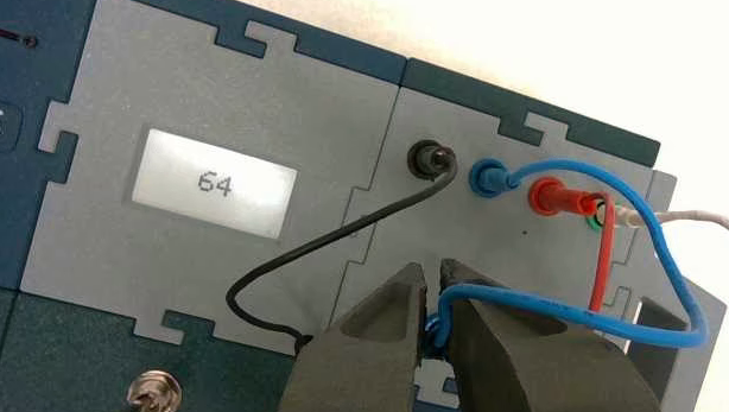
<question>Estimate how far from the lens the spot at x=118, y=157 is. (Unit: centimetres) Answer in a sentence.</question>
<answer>The camera is separated from the spot at x=118, y=157 by 17.0 cm.</answer>
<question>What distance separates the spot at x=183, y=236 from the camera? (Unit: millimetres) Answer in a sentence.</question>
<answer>The camera is separated from the spot at x=183, y=236 by 174 mm.</answer>
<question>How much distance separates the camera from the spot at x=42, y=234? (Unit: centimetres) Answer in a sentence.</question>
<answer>The distance from the camera to the spot at x=42, y=234 is 17.1 cm.</answer>
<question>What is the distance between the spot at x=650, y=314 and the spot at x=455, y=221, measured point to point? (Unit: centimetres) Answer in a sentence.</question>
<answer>The vector from the spot at x=650, y=314 to the spot at x=455, y=221 has a length of 8.5 cm.</answer>
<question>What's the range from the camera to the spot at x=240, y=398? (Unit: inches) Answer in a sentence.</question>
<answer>From the viewpoint of this photo, the spot at x=240, y=398 is 7.1 in away.</answer>
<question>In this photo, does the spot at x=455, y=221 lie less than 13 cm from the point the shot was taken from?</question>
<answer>no</answer>
